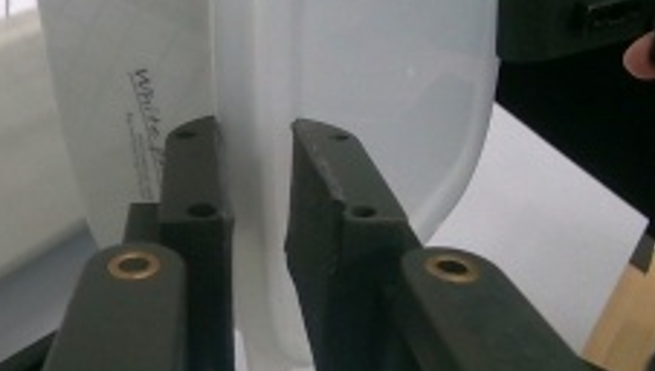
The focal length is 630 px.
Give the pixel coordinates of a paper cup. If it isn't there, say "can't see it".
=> can't see it
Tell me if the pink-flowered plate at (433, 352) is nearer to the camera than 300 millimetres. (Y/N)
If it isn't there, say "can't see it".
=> can't see it
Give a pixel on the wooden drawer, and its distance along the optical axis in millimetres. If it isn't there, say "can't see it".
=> can't see it
